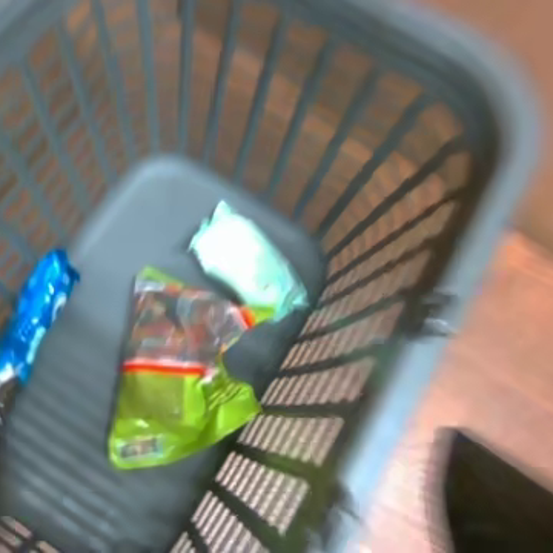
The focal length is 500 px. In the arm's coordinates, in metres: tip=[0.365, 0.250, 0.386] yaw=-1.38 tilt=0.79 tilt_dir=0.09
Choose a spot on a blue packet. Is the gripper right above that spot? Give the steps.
Blue packet: at (14, 361)
Spot straight below the gripper: (169, 450)
Error right in the picture ≈ -0.130 m
Error up in the picture ≈ 0.068 m
Picture right, in the arm's axes = (cos(yaw), sin(yaw)) = (cos(-1.38), sin(-1.38)) = (0.190, -0.982)
Picture up, in the arm's axes = (-sin(yaw), cos(yaw)) = (0.982, 0.190)
Move = error right × picture right + error up × picture up = -0.130 × (0.190, -0.982) + 0.068 × (0.982, 0.190) = (0.042, 0.141) m
Goal = tip + move = (0.365, 0.250) + (0.042, 0.141) = (0.407, 0.391) m
Length of the move = √(0.042² + 0.141²) = 0.147 m
Lined up (within 0.02 m)? 0.147 ≥ 0.02, so no
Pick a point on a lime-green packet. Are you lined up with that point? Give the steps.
Lime-green packet: at (174, 390)
Spot straight below the gripper: (169, 450)
Error right in the picture ≈ 0.002 m
Error up in the picture ≈ 0.048 m
Picture right, in the arm's axes = (cos(yaw), sin(yaw)) = (cos(-1.38), sin(-1.38)) = (0.190, -0.982)
Picture up, in the arm's axes = (-sin(yaw), cos(yaw)) = (0.982, 0.190)
Move = error right × picture right + error up × picture up = 0.002 × (0.190, -0.982) + 0.048 × (0.982, 0.190) = (0.048, 0.007) m
Goal = tip + move = (0.365, 0.250) + (0.048, 0.007) = (0.413, 0.257) m
Length of the move = √(0.048² + 0.007²) = 0.049 m
Lined up (within 0.02 m)? 0.049 ≥ 0.02, so no
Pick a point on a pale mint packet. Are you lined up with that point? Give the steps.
Pale mint packet: at (243, 261)
Spot straight below the gripper: (169, 450)
Error right in the picture ≈ 0.061 m
Error up in the picture ≈ 0.165 m
Picture right, in the arm's axes = (cos(yaw), sin(yaw)) = (cos(-1.38), sin(-1.38)) = (0.190, -0.982)
Picture up, in the arm's axes = (-sin(yaw), cos(yaw)) = (0.982, 0.190)
Move = error right × picture right + error up × picture up = 0.061 × (0.190, -0.982) + 0.165 × (0.982, 0.190) = (0.174, -0.029) m
Goal = tip + move = (0.365, 0.250) + (0.174, -0.029) = (0.539, 0.221) m
Length of the move = √(0.174² + (-0.029)²) = 0.176 m
Lined up (within 0.02 m)? 0.176 ≥ 0.02, so no
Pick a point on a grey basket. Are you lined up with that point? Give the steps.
Grey basket: at (443, 171)
Spot straight below the gripper: (169, 450)
Error right in the picture ≈ 0.160 m
Error up in the picture ≈ 0.166 m
Picture right, in the arm's axes = (cos(yaw), sin(yaw)) = (cos(-1.38), sin(-1.38)) = (0.190, -0.982)
Picture up, in the arm's axes = (-sin(yaw), cos(yaw)) = (0.982, 0.190)
Move = error right × picture right + error up × picture up = 0.160 × (0.190, -0.982) + 0.166 × (0.982, 0.190) = (0.193, -0.126) m
Goal = tip + move = (0.365, 0.250) + (0.193, -0.126) = (0.558, 0.124) m
Length of the move = √(0.193² + (-0.126)²) = 0.230 m
Lined up (within 0.02 m)? 0.230 ≥ 0.02, so no
